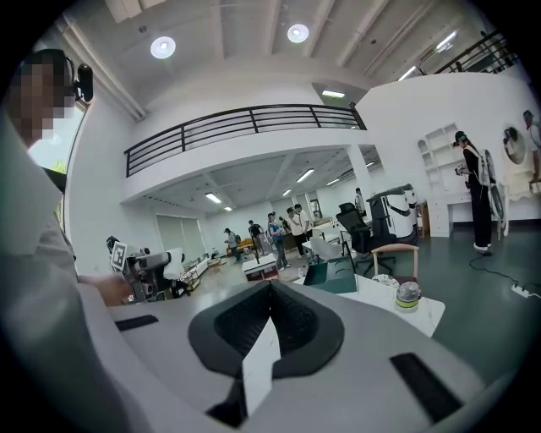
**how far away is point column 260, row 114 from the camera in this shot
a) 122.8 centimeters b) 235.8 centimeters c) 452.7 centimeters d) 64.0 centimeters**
b

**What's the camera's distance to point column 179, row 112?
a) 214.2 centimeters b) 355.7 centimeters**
a

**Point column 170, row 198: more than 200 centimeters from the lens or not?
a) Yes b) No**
a

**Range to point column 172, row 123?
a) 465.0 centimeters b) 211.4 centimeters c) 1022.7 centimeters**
b

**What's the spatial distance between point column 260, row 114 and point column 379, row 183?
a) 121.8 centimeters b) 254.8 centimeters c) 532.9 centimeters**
c

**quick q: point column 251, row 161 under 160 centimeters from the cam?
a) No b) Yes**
a

